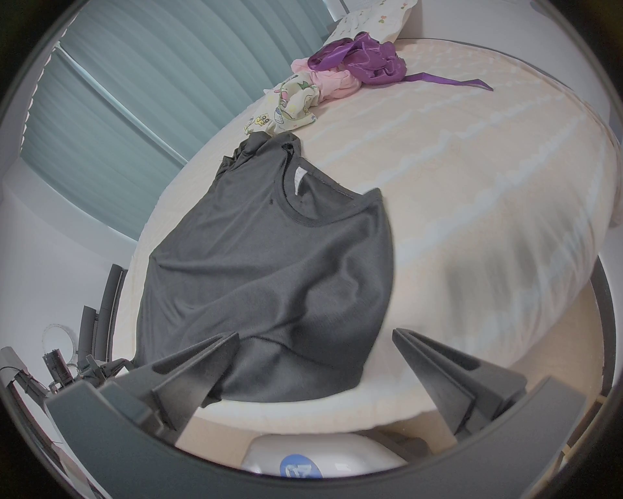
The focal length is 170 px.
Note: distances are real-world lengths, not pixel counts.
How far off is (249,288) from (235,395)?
104 mm

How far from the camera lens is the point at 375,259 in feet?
0.393

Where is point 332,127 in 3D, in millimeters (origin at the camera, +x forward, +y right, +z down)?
(235, 35, -198)

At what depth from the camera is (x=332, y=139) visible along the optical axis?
22.0 cm

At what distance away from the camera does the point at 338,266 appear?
5.15 inches

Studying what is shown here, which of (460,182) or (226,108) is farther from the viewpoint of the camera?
(226,108)

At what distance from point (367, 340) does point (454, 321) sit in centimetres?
5.8

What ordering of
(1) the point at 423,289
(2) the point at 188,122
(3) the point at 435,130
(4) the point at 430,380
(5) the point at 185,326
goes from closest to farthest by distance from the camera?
(4) the point at 430,380
(1) the point at 423,289
(3) the point at 435,130
(5) the point at 185,326
(2) the point at 188,122

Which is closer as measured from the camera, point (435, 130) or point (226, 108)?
point (435, 130)

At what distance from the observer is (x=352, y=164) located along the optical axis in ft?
0.585

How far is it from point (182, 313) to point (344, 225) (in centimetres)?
26.3

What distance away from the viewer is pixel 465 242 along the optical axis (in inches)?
3.71

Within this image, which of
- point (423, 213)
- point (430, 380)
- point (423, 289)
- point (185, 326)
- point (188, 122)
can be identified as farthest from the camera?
point (188, 122)

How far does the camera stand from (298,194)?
19.5 cm

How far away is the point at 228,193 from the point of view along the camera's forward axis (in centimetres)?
29.0

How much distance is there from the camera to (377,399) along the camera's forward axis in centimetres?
8.4

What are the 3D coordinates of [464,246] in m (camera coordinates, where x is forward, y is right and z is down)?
(0.094, 0.110, -0.002)

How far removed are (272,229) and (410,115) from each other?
0.243m

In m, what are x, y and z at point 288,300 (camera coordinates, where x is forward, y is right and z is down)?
(0.134, -0.019, 0.041)

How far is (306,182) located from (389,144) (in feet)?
0.354

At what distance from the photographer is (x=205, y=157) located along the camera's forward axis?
2.194 feet

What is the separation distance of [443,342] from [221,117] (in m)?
1.798

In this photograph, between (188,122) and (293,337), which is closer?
(293,337)
